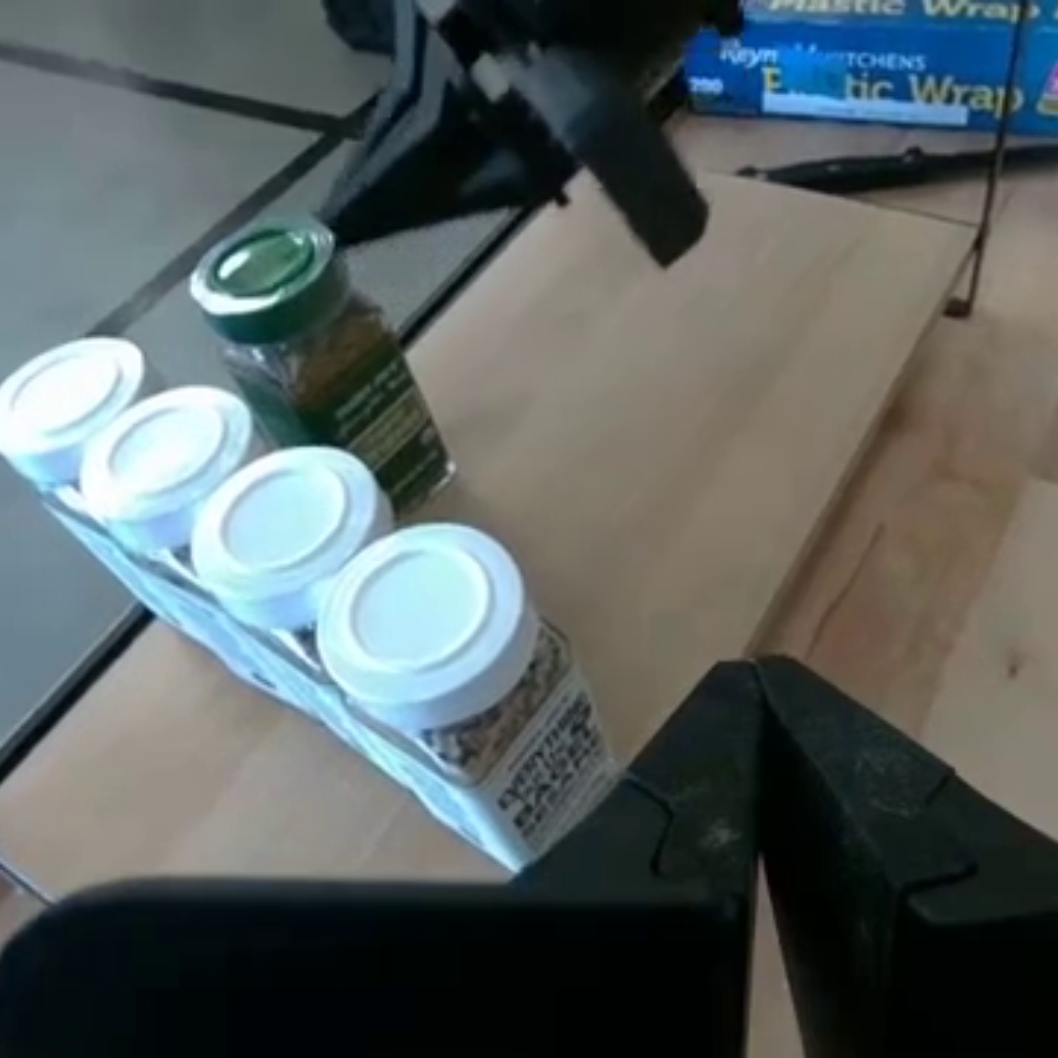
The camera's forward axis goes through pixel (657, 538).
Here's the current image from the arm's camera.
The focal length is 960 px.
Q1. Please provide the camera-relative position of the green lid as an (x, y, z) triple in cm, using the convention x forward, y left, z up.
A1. 27.7, 11.3, 7.6

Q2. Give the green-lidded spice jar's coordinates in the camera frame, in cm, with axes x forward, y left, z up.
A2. 29.2, 10.6, 5.7

